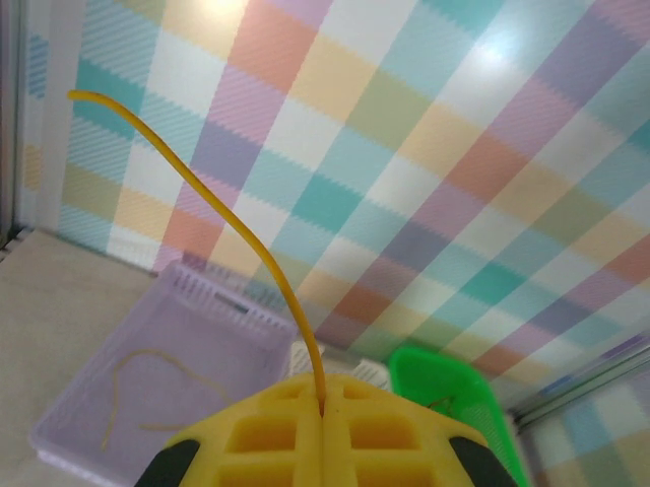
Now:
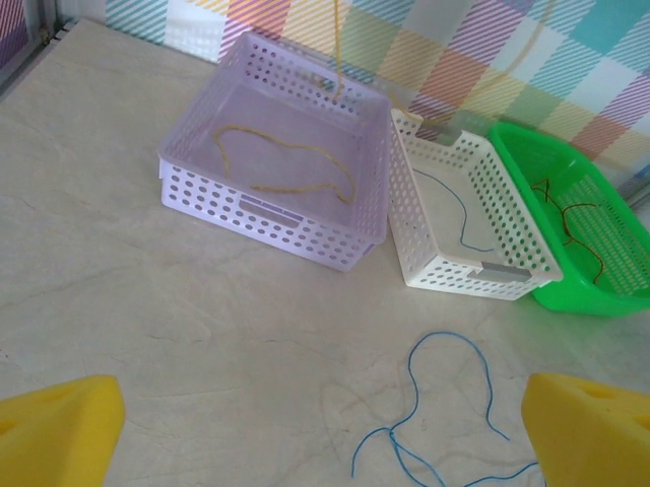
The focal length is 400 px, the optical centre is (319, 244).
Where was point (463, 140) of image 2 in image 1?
[363, 367]
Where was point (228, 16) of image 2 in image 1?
[162, 242]
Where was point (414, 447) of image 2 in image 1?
out of view
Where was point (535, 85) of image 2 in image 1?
[437, 318]
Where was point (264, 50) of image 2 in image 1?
[188, 276]
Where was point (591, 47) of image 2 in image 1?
[481, 299]
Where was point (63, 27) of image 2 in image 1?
[16, 236]
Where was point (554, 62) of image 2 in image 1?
[450, 305]
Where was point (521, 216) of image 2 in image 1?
hidden
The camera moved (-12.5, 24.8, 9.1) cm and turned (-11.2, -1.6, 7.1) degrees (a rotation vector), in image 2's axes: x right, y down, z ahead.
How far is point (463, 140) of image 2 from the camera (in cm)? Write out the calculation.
Match in image 1: (363, 367)
Lens distortion: small
With the camera's turn undone = (363, 367) rotated by (11.2, 1.6, -7.1) degrees = (382, 279)
Shift in y = 279 − 140 = 139 px
Pixels from centre = 279 − 244 = 35 px
Depth = (focal length × move down − pixels from centre × move ahead) / shift = (400 × 24.8 − 35 × 9.1) / 139 = (9920 − 318.5) / 139 = 9601.5 / 139 = 69.1 cm
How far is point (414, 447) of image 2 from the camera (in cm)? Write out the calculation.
Match in image 1: out of view, so can't triangulate
Depth by eye ≈ 39.4 cm
